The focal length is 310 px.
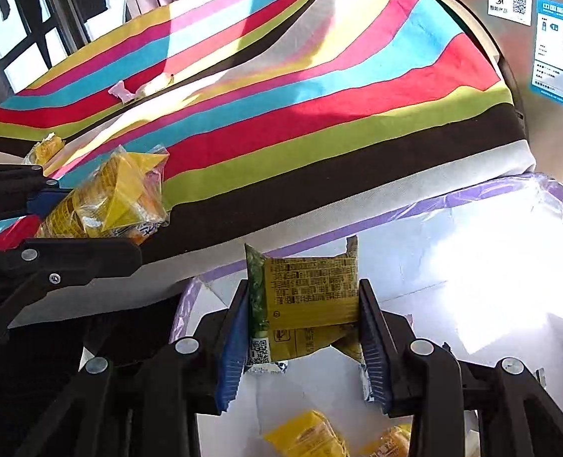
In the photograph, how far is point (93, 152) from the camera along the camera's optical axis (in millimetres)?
384

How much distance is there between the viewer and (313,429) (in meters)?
0.192

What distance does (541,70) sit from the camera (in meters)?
0.201

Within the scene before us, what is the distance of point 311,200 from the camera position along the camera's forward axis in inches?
7.44

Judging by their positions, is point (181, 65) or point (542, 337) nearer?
point (542, 337)

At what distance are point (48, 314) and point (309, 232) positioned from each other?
24.5 cm

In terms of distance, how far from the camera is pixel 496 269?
0.257m

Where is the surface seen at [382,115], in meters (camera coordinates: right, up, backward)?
(0.084, 0.095, -0.237)

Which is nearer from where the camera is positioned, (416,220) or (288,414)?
(416,220)

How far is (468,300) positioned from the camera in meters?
0.252

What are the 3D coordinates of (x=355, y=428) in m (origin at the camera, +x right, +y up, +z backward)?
(0.057, -0.164, -0.208)

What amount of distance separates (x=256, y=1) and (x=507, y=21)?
0.495 metres

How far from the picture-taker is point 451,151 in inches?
7.28

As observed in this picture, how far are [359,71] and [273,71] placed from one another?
5.14 inches

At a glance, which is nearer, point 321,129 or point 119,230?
point 119,230

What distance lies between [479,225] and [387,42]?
24.4 centimetres

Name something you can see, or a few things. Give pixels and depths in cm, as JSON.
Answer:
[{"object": "striped tablecloth", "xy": [303, 91], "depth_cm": 31.1}, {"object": "green-and-yellow snack packet", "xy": [308, 295], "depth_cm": 10.5}]

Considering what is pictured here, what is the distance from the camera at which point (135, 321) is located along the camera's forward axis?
0.687ft
